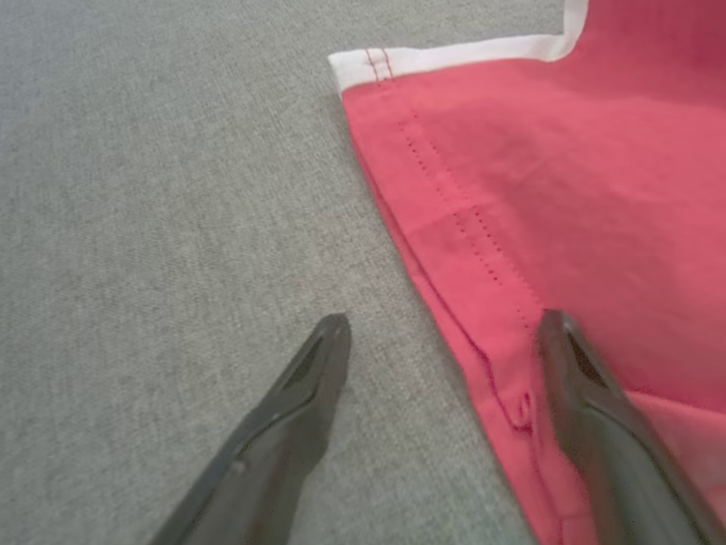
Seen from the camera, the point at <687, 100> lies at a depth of 11 cm.
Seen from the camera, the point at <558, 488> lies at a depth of 8 cm.
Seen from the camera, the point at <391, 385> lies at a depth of 10 cm.
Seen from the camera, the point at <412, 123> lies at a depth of 14 cm.
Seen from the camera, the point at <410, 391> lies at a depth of 10 cm.
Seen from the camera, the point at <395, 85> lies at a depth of 15 cm.
